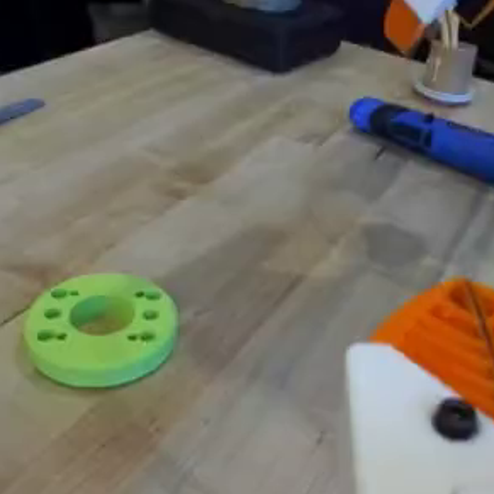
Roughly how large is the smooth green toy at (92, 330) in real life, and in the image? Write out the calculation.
True span ≈ 8.7 cm
Edge pixels: (24, 330), (175, 330)
Span in the image = 175 − 24 = 151 px
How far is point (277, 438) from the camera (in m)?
0.347
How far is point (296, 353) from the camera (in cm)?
40.3
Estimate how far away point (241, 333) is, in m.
0.413
